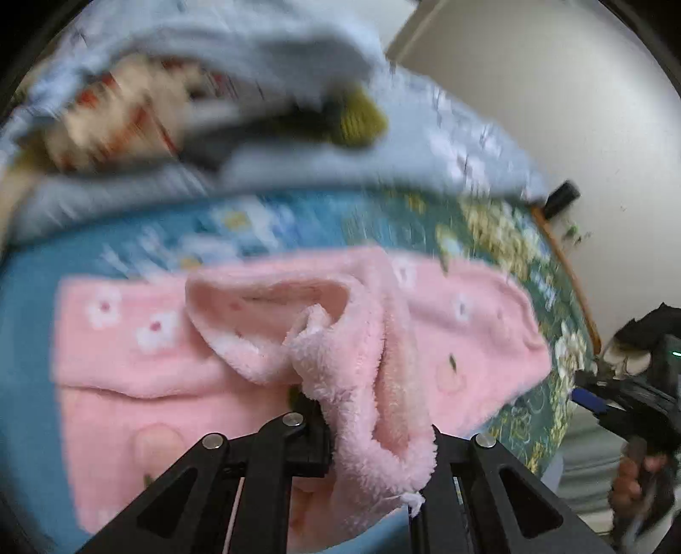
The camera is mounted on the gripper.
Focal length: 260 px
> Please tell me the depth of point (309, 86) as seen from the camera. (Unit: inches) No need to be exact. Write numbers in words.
Eight inches.
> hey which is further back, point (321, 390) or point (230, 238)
Point (230, 238).
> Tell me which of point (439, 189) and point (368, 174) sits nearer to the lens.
Point (368, 174).
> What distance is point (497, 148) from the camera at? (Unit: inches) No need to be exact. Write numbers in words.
Twenty-six inches.
